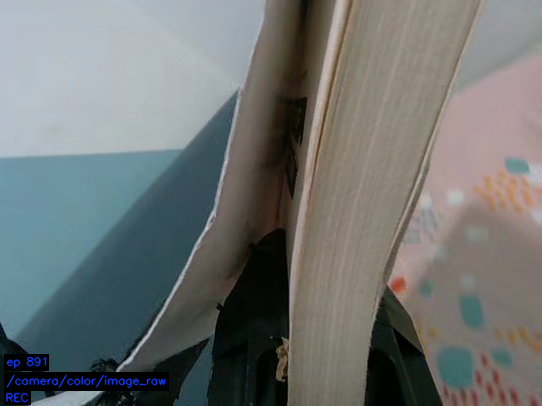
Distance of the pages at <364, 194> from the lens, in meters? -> ~0.06m
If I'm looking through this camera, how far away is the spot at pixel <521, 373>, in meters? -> ~0.32m
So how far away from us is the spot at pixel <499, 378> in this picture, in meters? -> ~0.33m
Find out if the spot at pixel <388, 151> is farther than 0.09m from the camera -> No
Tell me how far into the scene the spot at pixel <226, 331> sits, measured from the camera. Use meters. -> ~0.07m
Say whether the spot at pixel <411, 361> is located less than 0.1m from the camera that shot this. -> Yes
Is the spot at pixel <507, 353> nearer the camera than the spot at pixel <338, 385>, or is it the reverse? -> The spot at pixel <338, 385>
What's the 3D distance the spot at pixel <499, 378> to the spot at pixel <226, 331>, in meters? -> ~0.38m
